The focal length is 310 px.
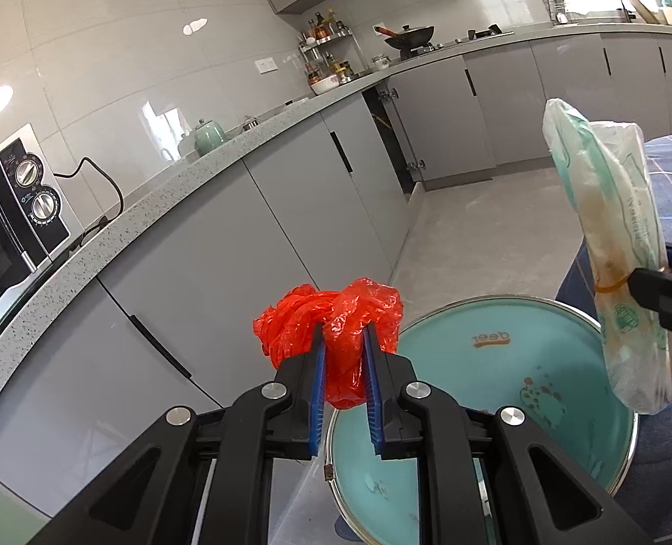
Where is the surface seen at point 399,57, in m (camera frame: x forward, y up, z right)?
(1.581, 1.344, 0.396)

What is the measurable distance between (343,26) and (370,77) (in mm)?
944

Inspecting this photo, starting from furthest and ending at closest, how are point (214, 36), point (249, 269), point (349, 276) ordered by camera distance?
point (214, 36) > point (349, 276) > point (249, 269)

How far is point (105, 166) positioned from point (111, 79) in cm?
36.9

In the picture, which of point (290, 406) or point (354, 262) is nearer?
point (290, 406)

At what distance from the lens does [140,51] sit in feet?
2.759

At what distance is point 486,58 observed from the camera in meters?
1.145

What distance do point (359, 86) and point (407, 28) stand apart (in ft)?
2.701

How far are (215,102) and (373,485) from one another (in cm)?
149.4

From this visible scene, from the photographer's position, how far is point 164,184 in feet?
1.462

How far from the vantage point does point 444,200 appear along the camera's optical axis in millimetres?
1639

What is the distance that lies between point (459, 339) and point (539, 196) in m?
1.402

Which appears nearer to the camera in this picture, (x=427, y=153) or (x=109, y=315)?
(x=109, y=315)

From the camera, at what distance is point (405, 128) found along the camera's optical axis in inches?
62.43

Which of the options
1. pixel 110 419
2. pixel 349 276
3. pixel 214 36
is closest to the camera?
pixel 110 419

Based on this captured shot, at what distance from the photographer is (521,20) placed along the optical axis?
121.0 centimetres

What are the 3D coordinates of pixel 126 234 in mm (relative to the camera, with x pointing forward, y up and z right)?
(387, 53, -315)

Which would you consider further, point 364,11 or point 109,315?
point 364,11

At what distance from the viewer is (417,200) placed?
1.660m

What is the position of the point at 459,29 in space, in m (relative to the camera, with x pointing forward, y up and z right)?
(1.438, 1.571, 0.802)

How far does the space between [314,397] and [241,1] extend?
2.114 m

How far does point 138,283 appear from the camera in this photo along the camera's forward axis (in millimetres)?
417

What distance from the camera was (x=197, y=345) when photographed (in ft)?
1.649
